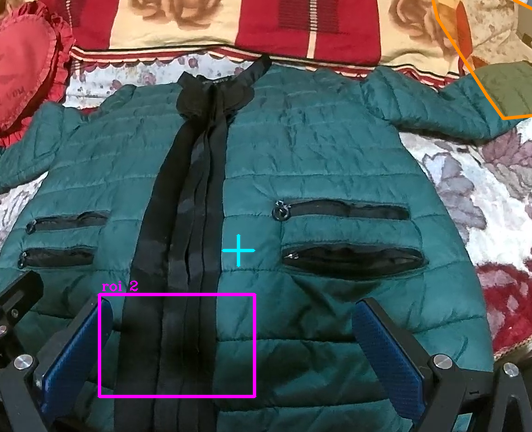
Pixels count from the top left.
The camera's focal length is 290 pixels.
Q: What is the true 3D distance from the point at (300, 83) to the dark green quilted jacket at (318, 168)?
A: about 23.8 cm
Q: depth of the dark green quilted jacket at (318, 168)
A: about 25.5 cm
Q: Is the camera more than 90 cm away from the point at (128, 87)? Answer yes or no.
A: no
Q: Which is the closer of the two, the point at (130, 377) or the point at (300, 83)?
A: the point at (130, 377)
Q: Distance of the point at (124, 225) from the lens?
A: about 21.8 cm
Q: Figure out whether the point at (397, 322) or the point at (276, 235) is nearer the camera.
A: the point at (397, 322)
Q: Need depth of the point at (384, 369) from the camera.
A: about 8.3 cm
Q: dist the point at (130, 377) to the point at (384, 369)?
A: about 15.7 cm
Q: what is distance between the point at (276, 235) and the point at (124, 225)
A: about 12.7 cm
